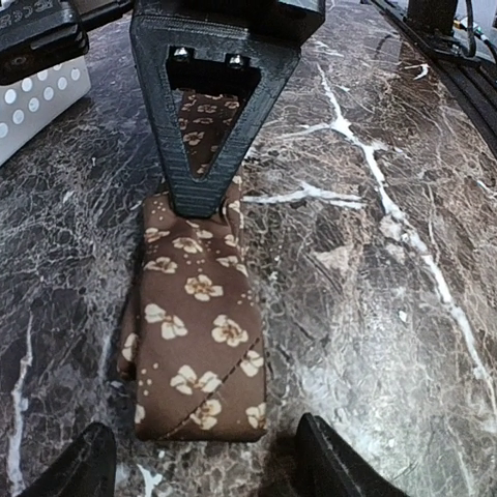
> Do you know how far the fingertips are from the brown floral cloth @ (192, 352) (cm)? Round it.
About 3 cm
